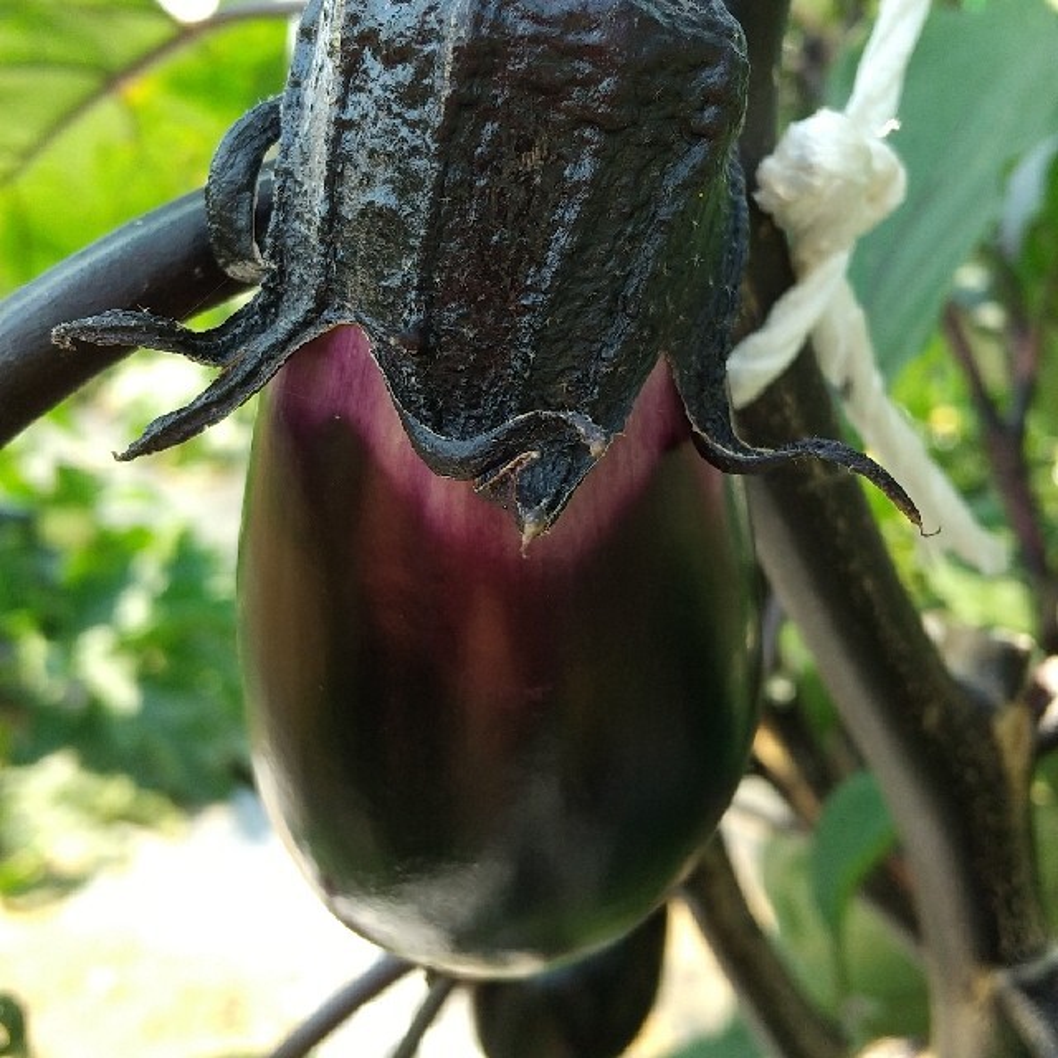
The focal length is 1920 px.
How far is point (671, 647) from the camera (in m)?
0.217
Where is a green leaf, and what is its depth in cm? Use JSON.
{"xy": [848, 845], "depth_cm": 35.5}
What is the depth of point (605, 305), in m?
0.202
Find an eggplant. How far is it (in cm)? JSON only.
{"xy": [486, 675], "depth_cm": 21.1}
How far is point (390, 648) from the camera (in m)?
0.212
